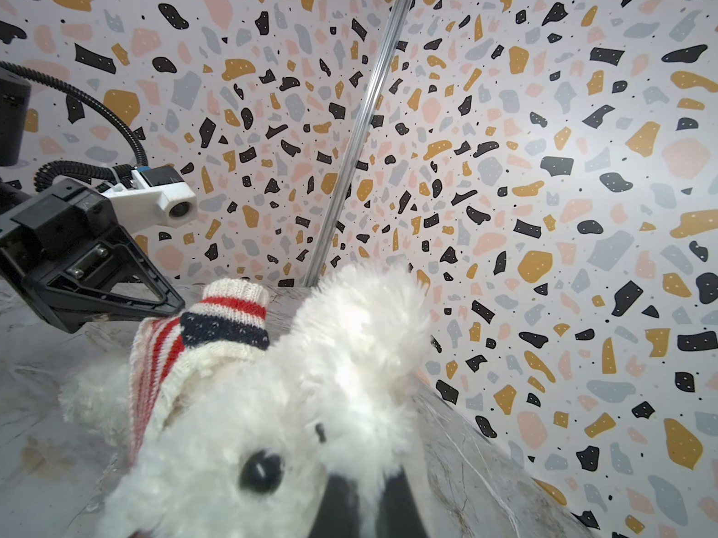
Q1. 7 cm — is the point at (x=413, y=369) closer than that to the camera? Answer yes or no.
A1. no

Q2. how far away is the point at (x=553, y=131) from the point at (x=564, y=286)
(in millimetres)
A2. The straight-line distance between the point at (x=564, y=286) and the point at (x=553, y=131) is 290 mm.

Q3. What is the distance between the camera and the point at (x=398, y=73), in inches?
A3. The distance from the camera to the point at (x=398, y=73) is 33.8 in.

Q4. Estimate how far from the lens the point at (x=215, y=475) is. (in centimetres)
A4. In this image, the depth of the point at (x=215, y=475) is roughly 9.8 cm.

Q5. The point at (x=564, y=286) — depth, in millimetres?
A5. Looking through the camera, the point at (x=564, y=286) is about 571 mm away.

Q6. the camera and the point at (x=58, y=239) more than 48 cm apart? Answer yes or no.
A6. no

